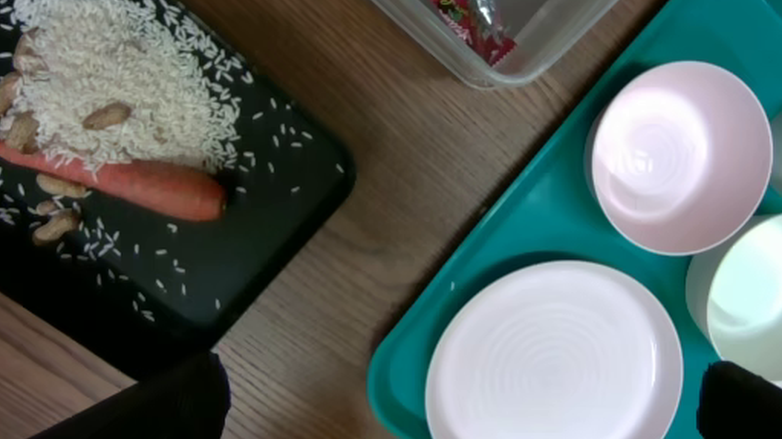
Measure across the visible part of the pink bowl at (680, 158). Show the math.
True span ≈ 11.6 cm
Edges: (619, 94), (746, 221)
Span in pixels = √((746 - 619)² + (221 - 94)²) = 180 px
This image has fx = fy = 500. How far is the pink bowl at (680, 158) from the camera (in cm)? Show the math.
Distance = focal length × true span / span in pixels = 500 × 11.6 / 180 = 32.2 cm
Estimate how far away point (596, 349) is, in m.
0.367
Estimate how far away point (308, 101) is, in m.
0.316
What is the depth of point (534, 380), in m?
0.364
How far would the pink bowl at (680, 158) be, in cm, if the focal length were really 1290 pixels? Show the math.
Distance = focal length × true span / span in pixels = 1290 × 11.6 / 180 = 83.1 cm
